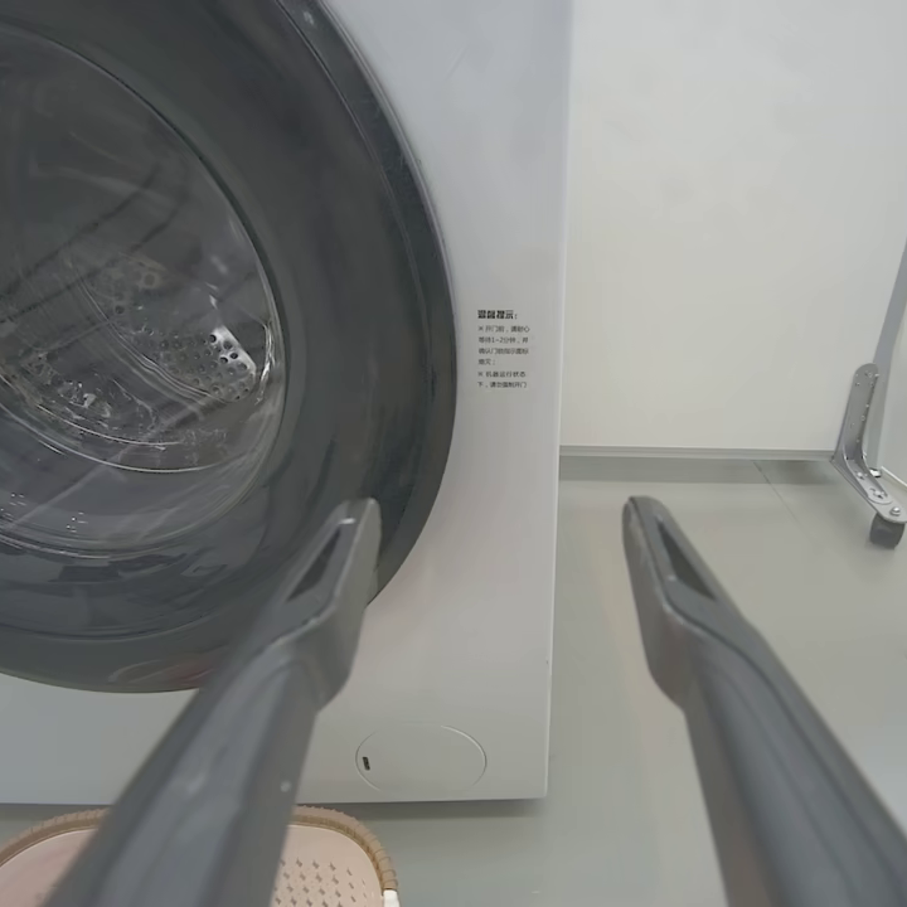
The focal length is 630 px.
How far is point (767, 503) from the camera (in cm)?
108.5
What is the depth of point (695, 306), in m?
0.93
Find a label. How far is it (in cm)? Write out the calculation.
Pixel: (501, 331)
Opposite edges: (503, 309), (503, 389)
Size in pixels = 389 - 309 = 80 px
Physical size: about 4.5 cm
Distance from the camera = focal length * physical size / size in pixels = 630 * 4.5 / 80 = 35.4 cm
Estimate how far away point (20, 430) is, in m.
0.42
